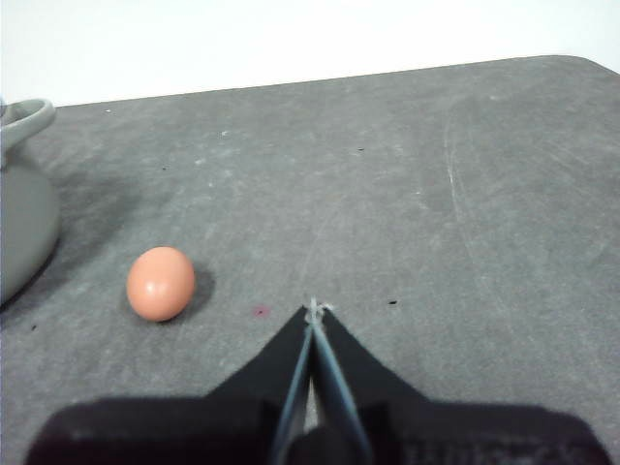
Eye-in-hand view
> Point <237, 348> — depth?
It's 27.3 cm away.
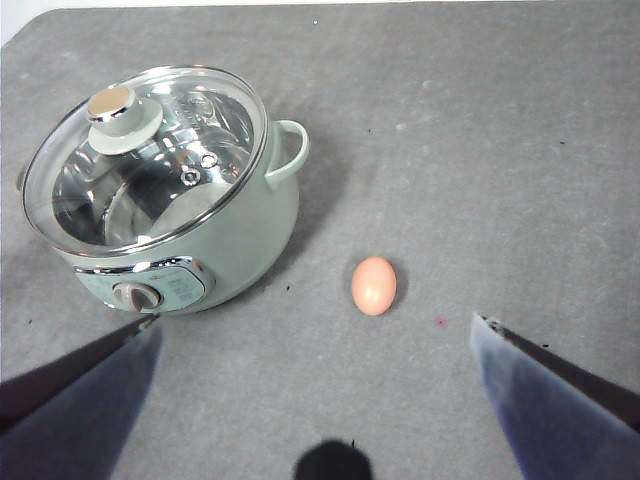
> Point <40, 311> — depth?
It's 51.7 cm away.
